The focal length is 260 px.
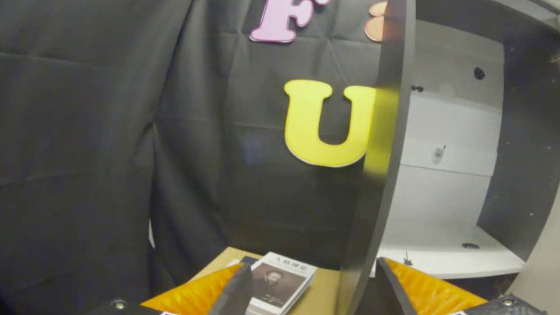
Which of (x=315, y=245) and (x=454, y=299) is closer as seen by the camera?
(x=454, y=299)

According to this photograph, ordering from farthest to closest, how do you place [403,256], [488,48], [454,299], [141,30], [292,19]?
[292,19] > [141,30] > [488,48] > [403,256] > [454,299]

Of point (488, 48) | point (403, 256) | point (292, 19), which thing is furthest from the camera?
point (292, 19)

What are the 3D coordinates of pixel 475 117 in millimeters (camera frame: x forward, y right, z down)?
(529, 538, -124)

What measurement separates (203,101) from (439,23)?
0.860m

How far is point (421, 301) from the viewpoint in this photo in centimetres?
8.3

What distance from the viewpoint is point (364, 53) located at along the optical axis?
2.654 ft

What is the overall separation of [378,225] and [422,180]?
1.157ft

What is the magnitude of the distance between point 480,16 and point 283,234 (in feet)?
3.274

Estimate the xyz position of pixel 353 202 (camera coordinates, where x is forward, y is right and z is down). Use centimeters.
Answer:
(82.4, 24.9, 18.0)

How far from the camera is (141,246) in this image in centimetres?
85.5

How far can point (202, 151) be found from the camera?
91.1 centimetres

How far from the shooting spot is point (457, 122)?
547 millimetres

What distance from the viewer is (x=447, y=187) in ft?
1.870

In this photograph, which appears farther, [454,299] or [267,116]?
[267,116]

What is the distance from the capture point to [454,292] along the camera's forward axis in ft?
0.266

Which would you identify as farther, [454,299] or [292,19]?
[292,19]

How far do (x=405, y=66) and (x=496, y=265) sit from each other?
1.596 ft

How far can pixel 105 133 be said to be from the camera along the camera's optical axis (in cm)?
69.3

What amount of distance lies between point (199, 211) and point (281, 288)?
1.670 ft

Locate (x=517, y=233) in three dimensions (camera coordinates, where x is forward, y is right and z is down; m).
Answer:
(0.353, 0.535, 0.213)

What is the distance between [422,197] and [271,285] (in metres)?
0.495

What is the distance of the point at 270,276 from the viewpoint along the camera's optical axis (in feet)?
2.095
